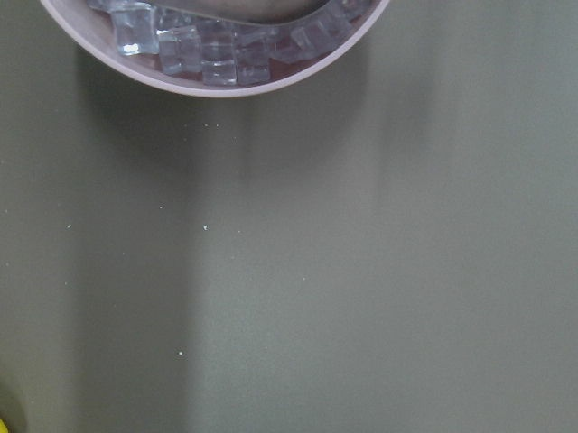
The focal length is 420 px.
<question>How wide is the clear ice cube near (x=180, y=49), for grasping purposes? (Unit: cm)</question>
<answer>I'd put it at 2.5 cm.</answer>
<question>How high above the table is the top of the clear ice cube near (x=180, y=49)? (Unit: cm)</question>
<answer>Its top is 5.2 cm up.</answer>
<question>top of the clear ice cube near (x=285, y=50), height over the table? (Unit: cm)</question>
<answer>Its top is 5.5 cm up.</answer>
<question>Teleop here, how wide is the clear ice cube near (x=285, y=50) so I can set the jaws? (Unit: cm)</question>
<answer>Just about 1.6 cm.</answer>
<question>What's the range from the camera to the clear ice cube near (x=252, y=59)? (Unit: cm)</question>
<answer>It's 25.2 cm away.</answer>
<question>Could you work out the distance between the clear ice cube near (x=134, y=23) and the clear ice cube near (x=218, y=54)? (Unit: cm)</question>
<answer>About 4.9 cm, straight-line.</answer>
